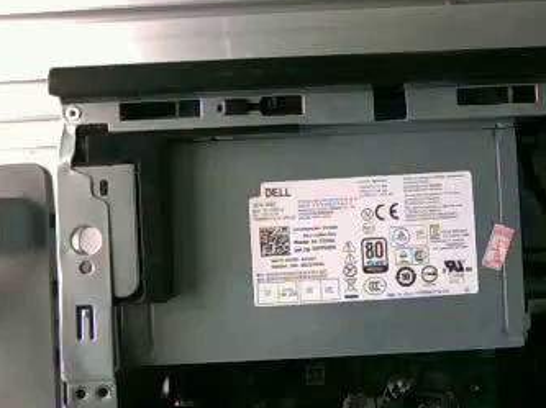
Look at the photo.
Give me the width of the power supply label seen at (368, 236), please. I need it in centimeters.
4.2 cm.

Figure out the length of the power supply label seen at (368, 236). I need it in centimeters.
7.7 cm.

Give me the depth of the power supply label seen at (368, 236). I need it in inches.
8.8 in.

